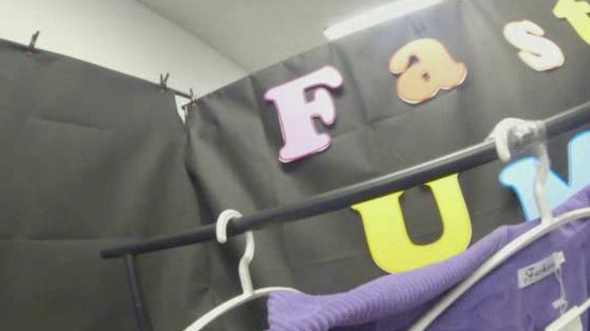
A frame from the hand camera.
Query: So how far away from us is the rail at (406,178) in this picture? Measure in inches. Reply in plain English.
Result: In camera coordinates, the rail at (406,178) has a depth of 10.0 in.
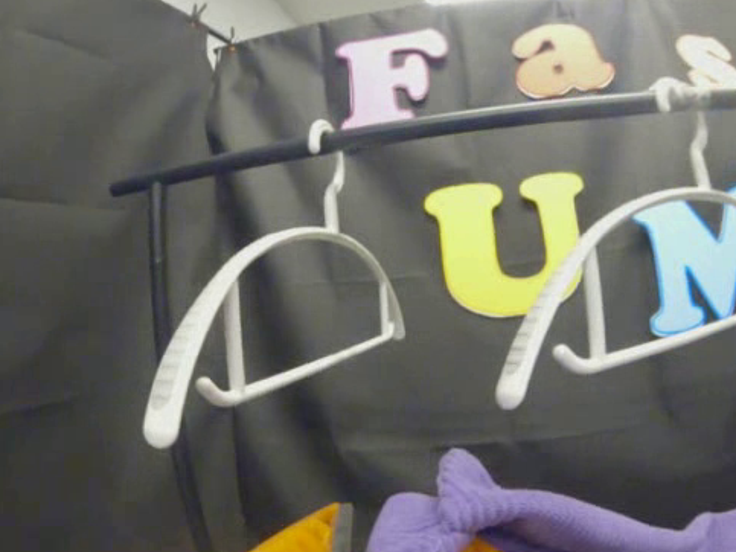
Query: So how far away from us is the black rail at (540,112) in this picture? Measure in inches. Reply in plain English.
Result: In camera coordinates, the black rail at (540,112) has a depth of 11.8 in.
